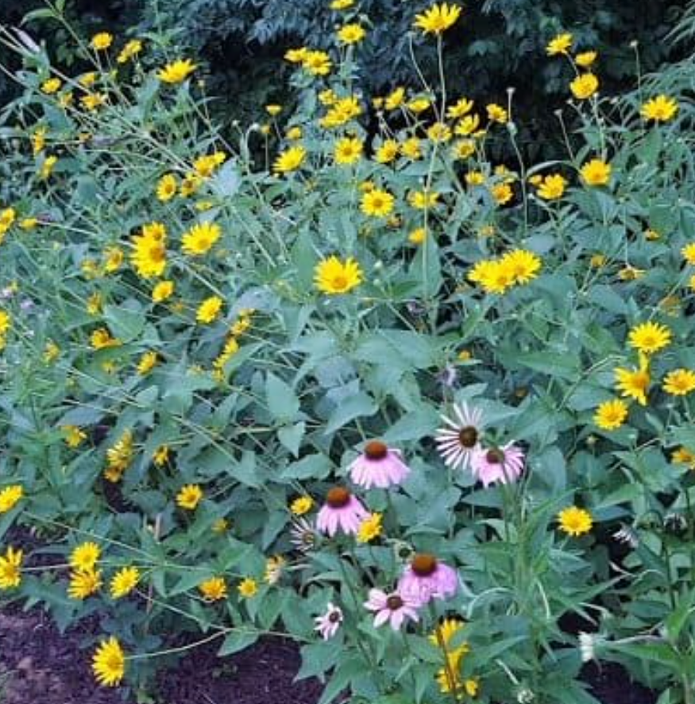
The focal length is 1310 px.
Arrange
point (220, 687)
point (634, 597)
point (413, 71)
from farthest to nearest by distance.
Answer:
point (413, 71)
point (220, 687)
point (634, 597)

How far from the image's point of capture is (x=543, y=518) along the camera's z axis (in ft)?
6.10

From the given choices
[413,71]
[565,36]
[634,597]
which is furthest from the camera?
[413,71]

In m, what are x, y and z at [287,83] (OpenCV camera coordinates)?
(-0.22, -1.00, 4.90)

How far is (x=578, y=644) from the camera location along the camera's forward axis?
6.36ft

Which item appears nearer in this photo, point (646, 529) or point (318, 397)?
point (646, 529)

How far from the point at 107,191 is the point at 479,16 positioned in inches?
71.0

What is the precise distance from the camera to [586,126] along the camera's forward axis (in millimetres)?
2926

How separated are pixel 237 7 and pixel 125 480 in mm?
2699

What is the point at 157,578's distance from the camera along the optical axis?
2276 millimetres

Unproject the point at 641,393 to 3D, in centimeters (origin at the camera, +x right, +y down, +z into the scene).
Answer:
(45, 6, 202)

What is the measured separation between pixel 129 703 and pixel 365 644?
699 mm

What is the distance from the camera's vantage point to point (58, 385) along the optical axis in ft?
8.03

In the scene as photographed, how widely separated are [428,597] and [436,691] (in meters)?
0.32

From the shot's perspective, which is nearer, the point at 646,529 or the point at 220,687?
the point at 646,529

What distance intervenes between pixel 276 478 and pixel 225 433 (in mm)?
151

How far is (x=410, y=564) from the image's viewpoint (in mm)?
1676

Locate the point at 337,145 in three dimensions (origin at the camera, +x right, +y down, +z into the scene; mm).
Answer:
(-20, -441, 2812)

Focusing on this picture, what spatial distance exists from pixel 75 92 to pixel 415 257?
272 cm

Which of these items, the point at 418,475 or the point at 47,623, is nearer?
the point at 418,475

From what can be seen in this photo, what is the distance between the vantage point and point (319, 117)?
3670 millimetres

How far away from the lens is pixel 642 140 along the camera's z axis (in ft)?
9.82

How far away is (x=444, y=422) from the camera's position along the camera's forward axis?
1.96 meters
